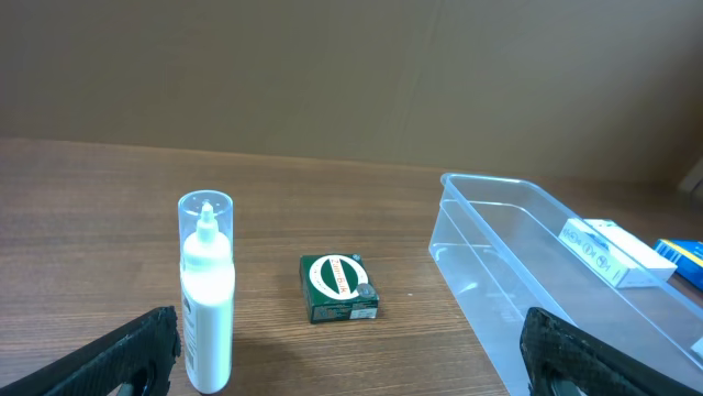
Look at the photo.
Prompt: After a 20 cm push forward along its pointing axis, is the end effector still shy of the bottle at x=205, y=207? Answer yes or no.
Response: no

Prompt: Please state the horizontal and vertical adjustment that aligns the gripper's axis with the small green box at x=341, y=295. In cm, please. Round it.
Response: left 1, down 14

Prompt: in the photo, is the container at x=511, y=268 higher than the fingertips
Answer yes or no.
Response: yes

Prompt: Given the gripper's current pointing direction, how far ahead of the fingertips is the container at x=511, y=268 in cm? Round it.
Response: 16

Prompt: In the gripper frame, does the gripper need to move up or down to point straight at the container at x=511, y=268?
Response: down

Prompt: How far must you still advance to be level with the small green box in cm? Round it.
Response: 18

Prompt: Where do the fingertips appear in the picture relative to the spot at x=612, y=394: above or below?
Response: above

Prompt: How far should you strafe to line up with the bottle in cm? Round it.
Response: left 8

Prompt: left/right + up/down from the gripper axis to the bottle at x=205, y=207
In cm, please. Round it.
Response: left 8, down 2

